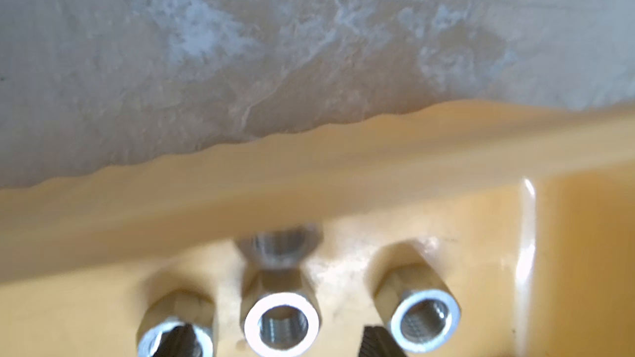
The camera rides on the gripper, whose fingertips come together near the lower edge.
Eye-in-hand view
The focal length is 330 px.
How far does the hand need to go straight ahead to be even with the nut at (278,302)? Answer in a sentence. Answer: The gripper's remaining advance to be level with the nut at (278,302) is 0.9 centimeters.
